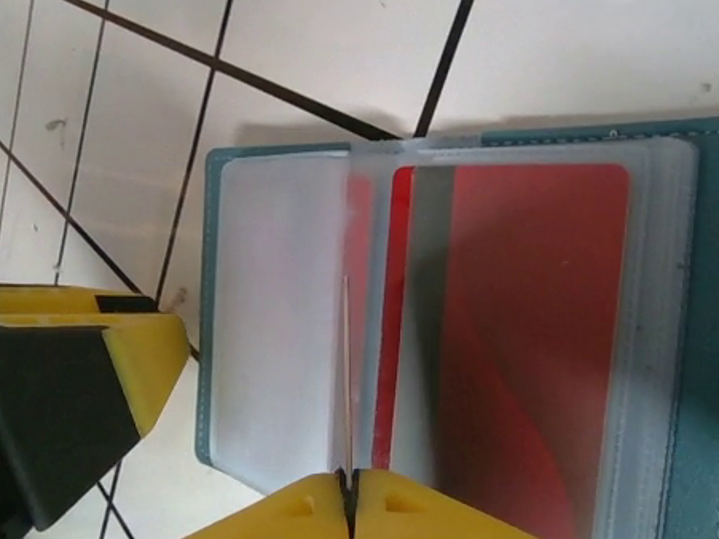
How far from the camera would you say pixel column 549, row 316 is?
Maybe 0.125 m.
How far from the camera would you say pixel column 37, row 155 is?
Maybe 0.344 m.
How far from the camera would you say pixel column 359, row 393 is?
Maybe 0.159 m.
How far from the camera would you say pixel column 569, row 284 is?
Maybe 0.123 m.
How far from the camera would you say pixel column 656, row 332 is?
Maybe 0.113 m.
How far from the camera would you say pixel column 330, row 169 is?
Maybe 0.164 m.
